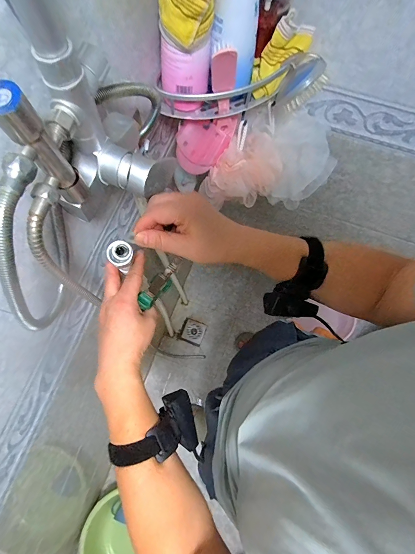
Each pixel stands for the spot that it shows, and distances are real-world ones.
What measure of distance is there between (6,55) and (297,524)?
1.380 feet

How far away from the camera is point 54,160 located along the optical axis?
0.248m

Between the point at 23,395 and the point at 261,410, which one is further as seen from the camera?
the point at 23,395

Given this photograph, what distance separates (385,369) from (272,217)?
83.3cm

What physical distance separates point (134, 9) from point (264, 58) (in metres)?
0.200

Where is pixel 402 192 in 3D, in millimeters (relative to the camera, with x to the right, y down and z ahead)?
(456, -195, 717)

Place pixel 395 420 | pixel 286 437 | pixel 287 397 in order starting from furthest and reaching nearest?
1. pixel 287 397
2. pixel 286 437
3. pixel 395 420

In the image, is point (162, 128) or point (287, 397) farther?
point (162, 128)

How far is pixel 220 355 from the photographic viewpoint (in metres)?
1.346

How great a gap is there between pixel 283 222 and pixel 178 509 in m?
0.910

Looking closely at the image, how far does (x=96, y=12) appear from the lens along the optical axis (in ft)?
1.034

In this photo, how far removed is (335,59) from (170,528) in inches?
26.90

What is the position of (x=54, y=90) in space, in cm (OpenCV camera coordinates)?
(-12.7, -15.3, 24.7)

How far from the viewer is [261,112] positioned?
21.86 inches

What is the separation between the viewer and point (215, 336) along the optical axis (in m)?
1.374

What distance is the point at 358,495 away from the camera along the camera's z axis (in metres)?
0.193

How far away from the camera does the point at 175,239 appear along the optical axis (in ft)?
1.094

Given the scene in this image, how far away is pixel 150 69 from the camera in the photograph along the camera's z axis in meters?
0.454

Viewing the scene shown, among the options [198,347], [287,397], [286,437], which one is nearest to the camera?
[286,437]

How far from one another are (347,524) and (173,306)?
1.230 meters

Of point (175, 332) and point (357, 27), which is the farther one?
point (175, 332)

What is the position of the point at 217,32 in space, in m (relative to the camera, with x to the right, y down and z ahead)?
(0.013, -0.327, 0.413)

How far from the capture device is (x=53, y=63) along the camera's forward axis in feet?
0.733
